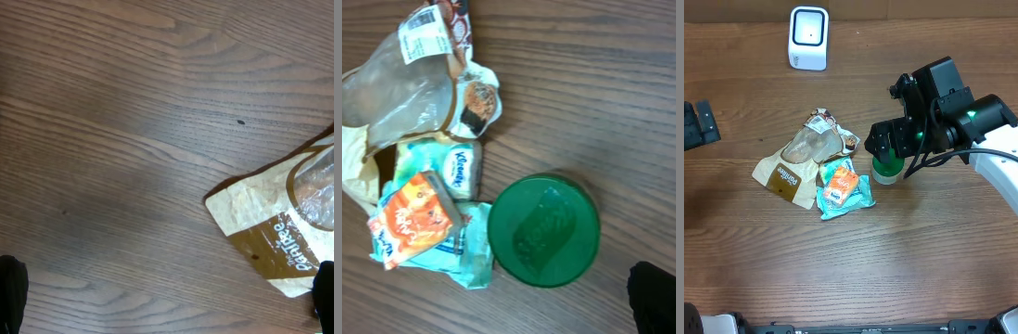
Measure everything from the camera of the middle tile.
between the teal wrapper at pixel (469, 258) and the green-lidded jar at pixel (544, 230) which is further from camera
I'd go with the teal wrapper.
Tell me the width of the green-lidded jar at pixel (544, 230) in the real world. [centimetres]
About 6 centimetres, judging by the image.
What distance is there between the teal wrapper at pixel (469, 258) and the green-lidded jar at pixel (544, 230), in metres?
About 0.10 metres apart.
